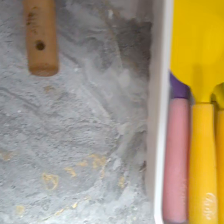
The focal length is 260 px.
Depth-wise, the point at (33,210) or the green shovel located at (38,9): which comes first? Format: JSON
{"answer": "green shovel located at (38,9)"}
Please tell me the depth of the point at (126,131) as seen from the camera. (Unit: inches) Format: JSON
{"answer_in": 9.4}
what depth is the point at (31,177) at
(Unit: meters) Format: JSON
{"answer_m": 0.228}
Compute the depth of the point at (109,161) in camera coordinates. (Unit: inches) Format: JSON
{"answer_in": 9.3}
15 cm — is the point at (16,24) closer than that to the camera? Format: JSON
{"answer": false}
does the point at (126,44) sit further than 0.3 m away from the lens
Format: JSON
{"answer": false}
